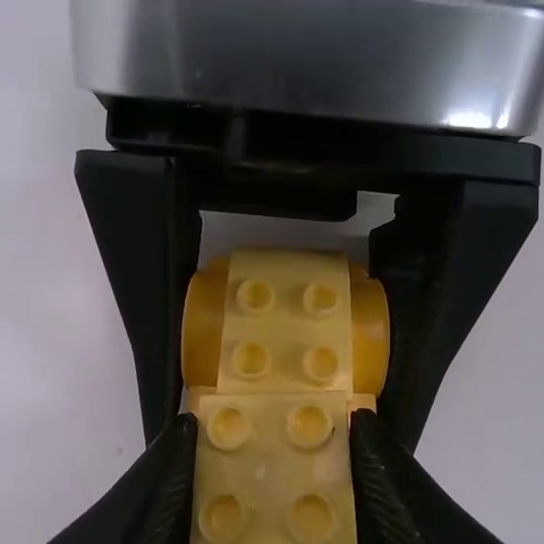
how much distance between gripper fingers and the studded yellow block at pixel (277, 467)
about 0.8 cm

